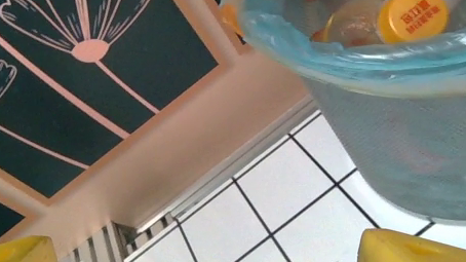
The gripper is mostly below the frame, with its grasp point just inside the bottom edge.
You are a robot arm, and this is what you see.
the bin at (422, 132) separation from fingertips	24.5 cm.
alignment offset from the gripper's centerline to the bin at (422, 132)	15.6 cm right; 7.1 cm down.
